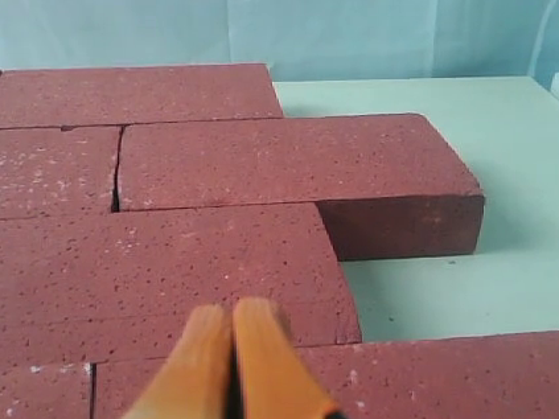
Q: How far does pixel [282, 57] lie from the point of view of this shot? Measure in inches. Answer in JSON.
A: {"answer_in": 28}
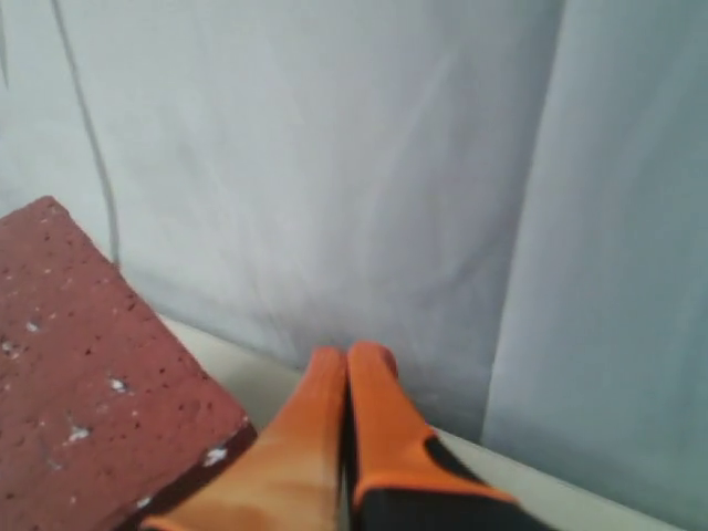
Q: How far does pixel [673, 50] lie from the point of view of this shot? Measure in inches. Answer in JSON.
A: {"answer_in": 5}
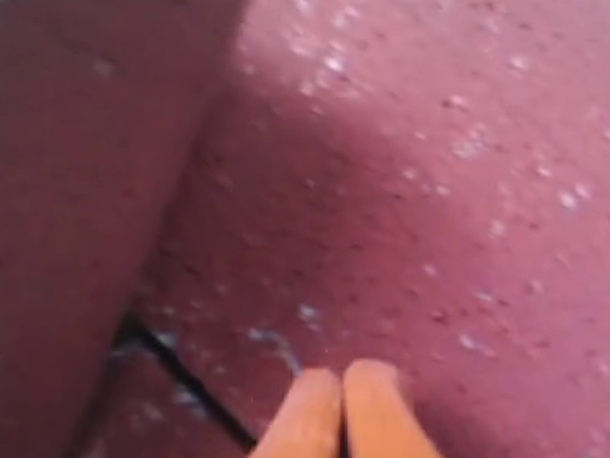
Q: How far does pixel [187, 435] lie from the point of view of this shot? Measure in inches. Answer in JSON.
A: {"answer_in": 6}
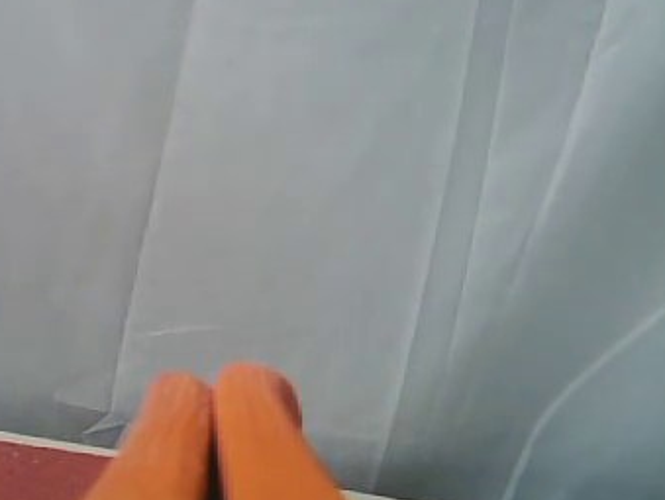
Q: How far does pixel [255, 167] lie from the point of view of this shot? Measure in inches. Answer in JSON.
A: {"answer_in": 26}
